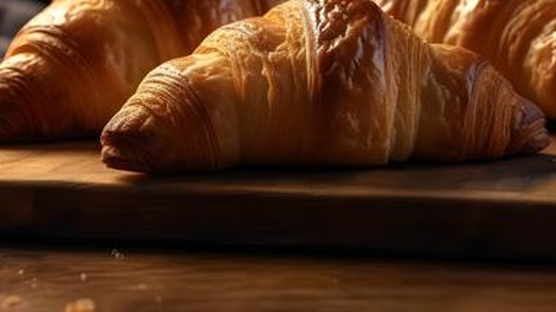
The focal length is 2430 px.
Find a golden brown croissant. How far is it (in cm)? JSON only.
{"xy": [320, 97], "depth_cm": 80.4}
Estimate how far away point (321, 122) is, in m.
0.805
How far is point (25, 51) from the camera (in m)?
0.875
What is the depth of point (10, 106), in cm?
85.9
